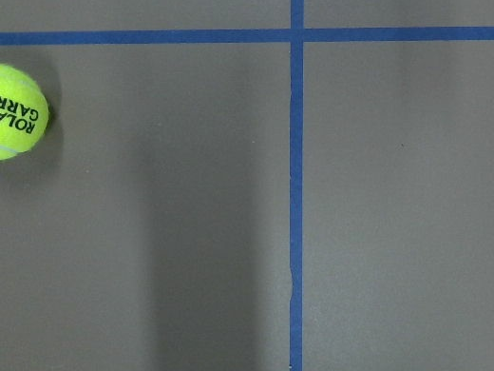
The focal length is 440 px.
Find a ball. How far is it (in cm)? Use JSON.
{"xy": [24, 106], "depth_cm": 30.3}
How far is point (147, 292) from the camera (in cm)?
35.3
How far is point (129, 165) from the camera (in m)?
0.348
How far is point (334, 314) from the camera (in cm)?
34.8
